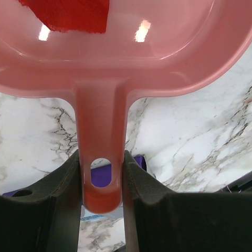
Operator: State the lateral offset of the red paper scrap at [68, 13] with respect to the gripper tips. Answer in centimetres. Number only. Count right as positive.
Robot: -1.5
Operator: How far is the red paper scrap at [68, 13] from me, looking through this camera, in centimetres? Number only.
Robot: 10.3
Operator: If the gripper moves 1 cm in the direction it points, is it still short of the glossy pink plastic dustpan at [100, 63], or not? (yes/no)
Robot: Yes
